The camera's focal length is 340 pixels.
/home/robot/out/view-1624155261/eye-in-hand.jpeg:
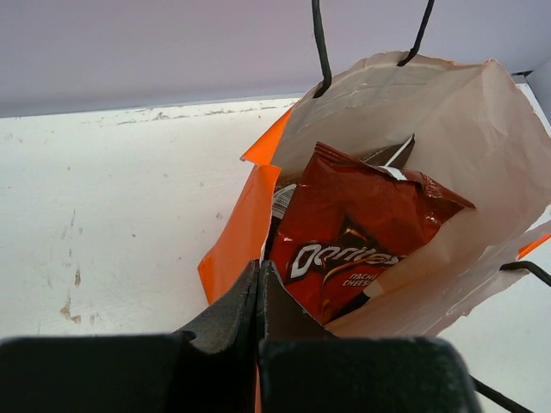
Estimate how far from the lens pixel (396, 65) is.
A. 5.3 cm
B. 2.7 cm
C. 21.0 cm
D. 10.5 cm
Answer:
C
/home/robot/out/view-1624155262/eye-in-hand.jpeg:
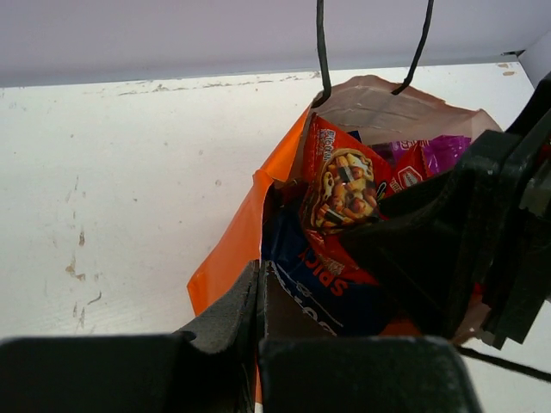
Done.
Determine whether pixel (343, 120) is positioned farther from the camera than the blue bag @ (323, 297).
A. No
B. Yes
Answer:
B
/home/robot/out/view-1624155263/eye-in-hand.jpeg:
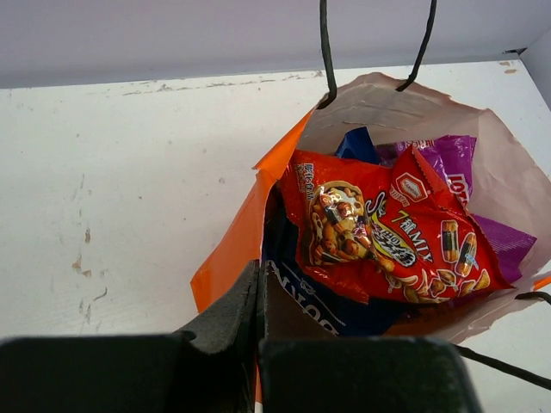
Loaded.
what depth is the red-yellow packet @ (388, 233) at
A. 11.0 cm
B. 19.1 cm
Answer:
B
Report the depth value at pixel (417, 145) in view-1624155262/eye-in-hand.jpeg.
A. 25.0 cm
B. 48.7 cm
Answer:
A
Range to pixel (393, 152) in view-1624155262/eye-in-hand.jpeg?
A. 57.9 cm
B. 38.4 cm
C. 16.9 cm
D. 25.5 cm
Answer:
D
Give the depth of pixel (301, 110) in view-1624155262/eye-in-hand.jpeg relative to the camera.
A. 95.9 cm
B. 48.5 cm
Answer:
B
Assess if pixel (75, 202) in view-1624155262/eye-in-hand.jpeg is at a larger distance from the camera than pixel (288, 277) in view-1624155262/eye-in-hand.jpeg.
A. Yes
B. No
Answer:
A
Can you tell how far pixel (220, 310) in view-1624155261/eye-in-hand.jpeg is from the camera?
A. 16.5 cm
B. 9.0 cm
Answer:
B
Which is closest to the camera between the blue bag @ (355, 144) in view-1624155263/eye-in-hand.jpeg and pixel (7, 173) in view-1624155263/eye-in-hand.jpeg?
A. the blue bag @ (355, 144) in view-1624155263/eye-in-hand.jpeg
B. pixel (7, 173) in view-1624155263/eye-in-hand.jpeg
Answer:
A
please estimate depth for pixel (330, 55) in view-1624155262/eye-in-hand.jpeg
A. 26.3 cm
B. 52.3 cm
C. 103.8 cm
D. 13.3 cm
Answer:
B
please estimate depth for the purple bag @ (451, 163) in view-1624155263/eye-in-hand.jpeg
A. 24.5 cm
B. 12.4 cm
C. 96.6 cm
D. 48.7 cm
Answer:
A
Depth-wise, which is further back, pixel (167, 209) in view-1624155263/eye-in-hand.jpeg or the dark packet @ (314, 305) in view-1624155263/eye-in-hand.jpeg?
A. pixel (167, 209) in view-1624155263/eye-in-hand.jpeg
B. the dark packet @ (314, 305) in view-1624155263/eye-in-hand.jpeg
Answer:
A
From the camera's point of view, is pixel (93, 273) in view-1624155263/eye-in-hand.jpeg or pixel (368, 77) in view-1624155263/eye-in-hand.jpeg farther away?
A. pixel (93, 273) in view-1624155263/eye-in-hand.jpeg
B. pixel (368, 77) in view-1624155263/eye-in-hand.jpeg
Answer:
A
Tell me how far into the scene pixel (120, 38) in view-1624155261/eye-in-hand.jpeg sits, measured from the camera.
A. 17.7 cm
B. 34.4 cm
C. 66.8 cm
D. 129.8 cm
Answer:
B
